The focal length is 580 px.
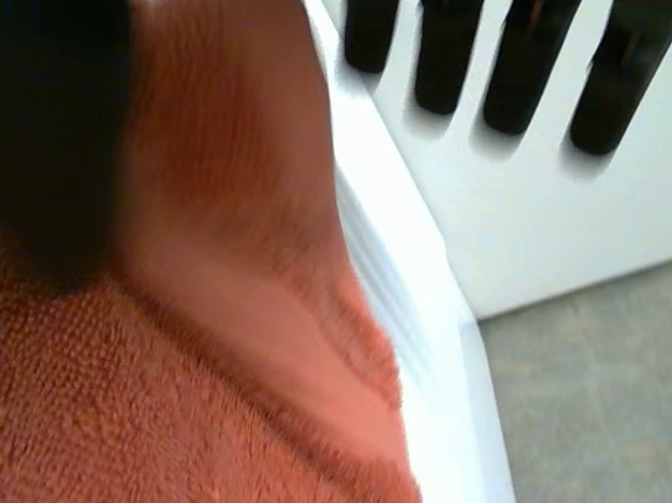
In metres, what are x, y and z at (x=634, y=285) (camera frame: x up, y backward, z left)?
(-0.047, -0.785, -0.415)

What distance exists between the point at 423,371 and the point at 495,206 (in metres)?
0.319

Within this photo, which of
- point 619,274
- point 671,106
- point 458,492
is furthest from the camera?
point 619,274

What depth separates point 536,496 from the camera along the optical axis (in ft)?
2.099

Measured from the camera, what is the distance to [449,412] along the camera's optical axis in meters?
0.512

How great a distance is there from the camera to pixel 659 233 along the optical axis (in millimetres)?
743

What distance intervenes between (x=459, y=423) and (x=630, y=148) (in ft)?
1.265

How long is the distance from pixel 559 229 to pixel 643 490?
1.057 feet

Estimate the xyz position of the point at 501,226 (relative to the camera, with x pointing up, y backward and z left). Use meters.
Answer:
(0.032, -0.739, -0.213)

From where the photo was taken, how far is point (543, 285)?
79.7cm

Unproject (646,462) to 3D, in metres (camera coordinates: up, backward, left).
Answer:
(-0.231, -0.610, -0.340)

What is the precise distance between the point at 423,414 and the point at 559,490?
12.22 inches

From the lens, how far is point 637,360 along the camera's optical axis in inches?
27.69

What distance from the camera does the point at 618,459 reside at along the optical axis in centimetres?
62.7

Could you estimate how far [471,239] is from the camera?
0.752 m

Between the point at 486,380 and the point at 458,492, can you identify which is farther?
the point at 486,380

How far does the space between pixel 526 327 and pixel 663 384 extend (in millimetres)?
199

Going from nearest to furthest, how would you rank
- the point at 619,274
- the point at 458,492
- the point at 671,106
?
1. the point at 458,492
2. the point at 671,106
3. the point at 619,274

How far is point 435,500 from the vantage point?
1.267 ft

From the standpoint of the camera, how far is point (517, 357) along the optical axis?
791 mm

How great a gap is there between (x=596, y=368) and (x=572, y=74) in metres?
0.365

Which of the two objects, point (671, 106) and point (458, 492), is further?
point (671, 106)
